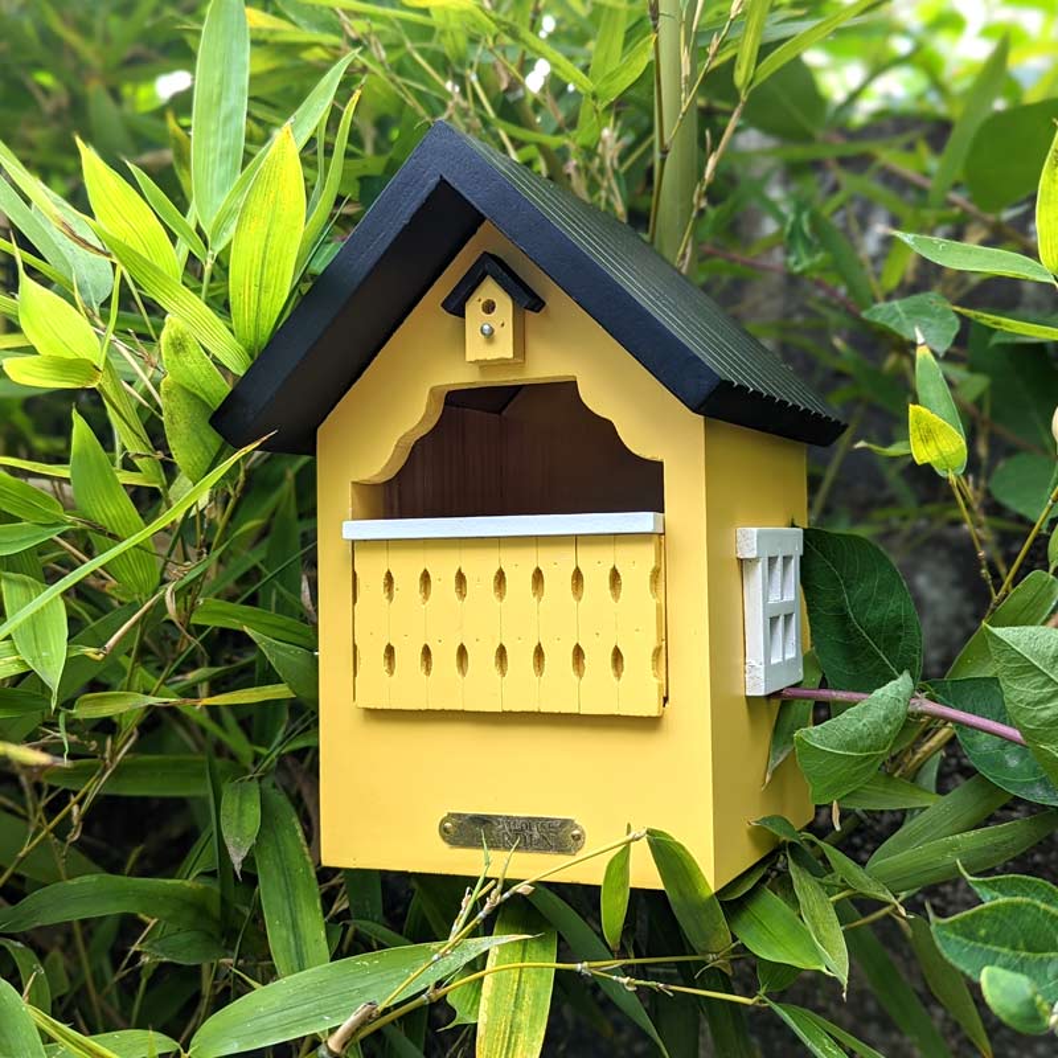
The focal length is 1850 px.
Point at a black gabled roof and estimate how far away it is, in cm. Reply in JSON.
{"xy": [557, 249], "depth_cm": 55.0}
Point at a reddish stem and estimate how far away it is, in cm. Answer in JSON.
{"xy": [914, 708], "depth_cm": 57.7}
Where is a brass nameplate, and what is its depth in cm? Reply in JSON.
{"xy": [512, 832], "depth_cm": 57.7}
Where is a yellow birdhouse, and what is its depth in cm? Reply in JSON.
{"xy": [537, 530], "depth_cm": 57.1}
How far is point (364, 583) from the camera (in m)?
0.603
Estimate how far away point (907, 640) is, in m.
0.599
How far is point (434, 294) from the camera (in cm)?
59.4
